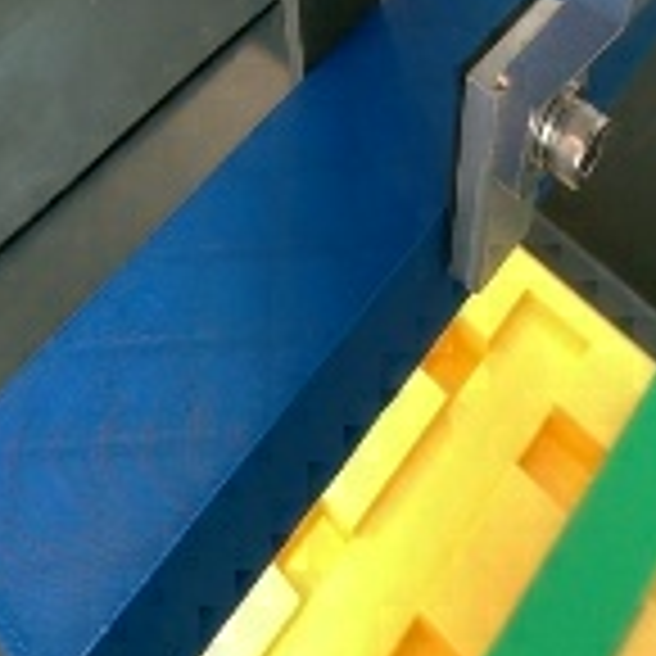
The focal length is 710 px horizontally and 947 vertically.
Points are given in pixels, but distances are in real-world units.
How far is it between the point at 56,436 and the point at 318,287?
48 millimetres

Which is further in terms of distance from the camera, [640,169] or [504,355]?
[640,169]

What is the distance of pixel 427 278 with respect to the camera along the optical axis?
136 millimetres

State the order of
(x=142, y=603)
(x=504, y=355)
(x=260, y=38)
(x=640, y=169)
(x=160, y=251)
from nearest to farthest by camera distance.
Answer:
(x=142, y=603), (x=160, y=251), (x=504, y=355), (x=640, y=169), (x=260, y=38)

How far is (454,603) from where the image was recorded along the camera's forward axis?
30.5cm

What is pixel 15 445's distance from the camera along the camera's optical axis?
0.12m

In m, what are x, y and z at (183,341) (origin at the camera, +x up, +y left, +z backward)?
(-0.002, 0.025, -0.124)

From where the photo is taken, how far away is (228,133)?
0.51 m

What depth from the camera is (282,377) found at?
12.1 centimetres

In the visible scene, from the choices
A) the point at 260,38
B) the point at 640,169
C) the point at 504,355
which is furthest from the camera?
the point at 260,38

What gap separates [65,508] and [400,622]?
0.23m

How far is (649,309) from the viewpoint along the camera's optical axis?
0.42 meters

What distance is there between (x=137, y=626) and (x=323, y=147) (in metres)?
0.07

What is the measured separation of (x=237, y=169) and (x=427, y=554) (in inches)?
8.65

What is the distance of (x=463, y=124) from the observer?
117mm

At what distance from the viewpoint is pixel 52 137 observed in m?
0.48

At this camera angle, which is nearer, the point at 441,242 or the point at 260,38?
the point at 441,242

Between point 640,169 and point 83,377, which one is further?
point 640,169

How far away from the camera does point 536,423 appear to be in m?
0.34

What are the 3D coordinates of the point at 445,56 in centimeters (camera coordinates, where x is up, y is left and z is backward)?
(4.3, -2.5, -14.7)

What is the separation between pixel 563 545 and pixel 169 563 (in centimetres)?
21.5

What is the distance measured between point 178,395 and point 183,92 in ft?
1.43

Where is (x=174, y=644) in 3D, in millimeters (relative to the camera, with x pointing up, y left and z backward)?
(-40, 26, -120)
